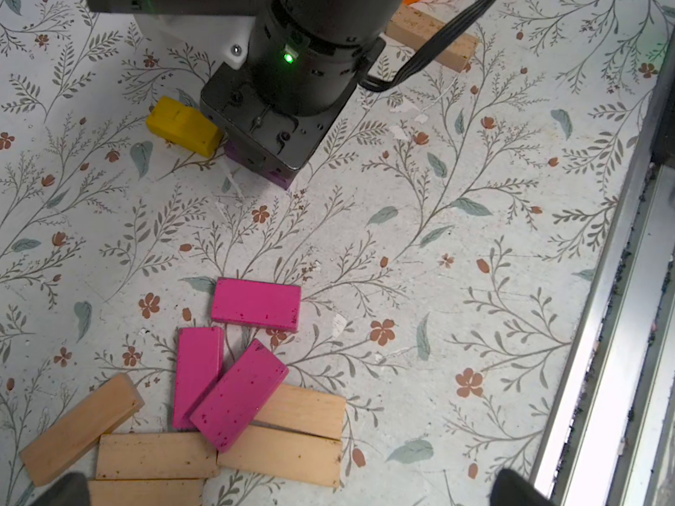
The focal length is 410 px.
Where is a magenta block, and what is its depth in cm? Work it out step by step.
Pixel: (235, 399)
Edge pixels: (219, 380), (258, 411)
Size in the image = √((258 − 219)² + (411 − 380)²) = 50 px
Physical size ≈ 2.9 cm
Distance from the camera = focal length × physical size ÷ size in the image = 410 × 2.9 ÷ 50 = 23.8 cm
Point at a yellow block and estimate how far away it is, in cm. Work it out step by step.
Pixel: (175, 122)
Edge pixels: (152, 111), (219, 142)
Size in the image = √((219 − 152)² + (142 − 111)²) = 74 px
Physical size ≈ 6.3 cm
Distance from the camera = focal length × physical size ÷ size in the image = 410 × 6.3 ÷ 74 = 34.9 cm
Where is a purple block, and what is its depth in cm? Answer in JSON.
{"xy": [199, 341], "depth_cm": 27.1}
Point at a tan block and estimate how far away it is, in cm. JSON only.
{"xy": [114, 401], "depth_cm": 26.2}
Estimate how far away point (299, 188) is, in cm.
32.0
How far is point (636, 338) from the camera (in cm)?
27.1
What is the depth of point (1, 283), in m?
0.308
